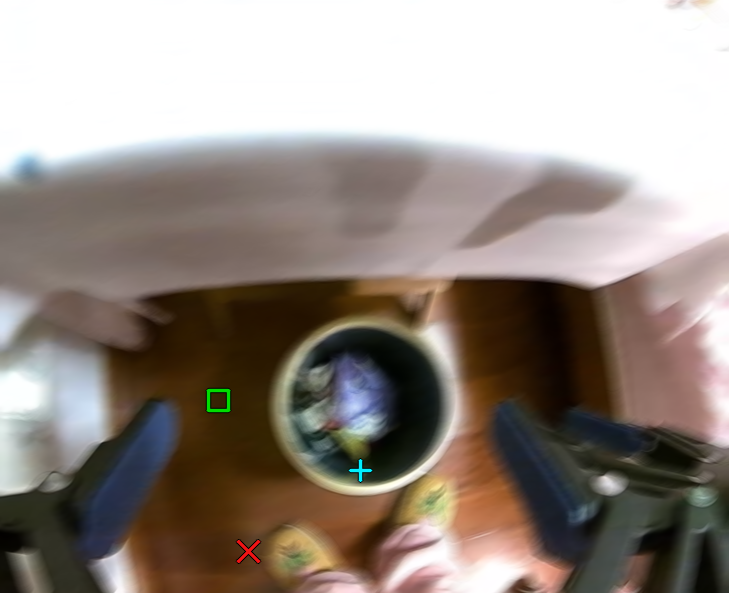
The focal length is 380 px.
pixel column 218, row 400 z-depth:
67 centimeters.
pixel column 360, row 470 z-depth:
54 centimeters.
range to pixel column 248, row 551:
60 centimeters.
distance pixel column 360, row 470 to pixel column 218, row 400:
30 centimeters.
